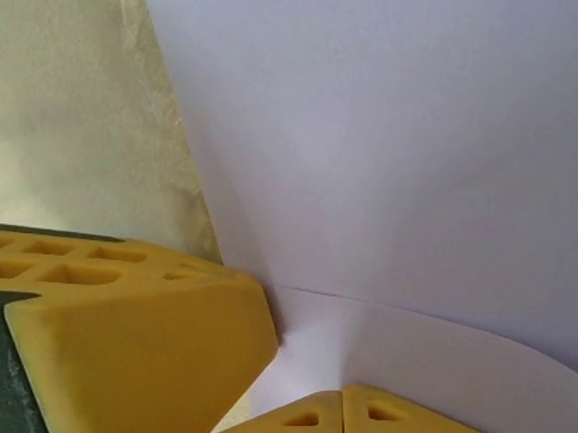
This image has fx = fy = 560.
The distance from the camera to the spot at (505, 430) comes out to 7 cm.
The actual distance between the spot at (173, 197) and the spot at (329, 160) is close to 5 cm.
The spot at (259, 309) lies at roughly 10 cm from the camera.
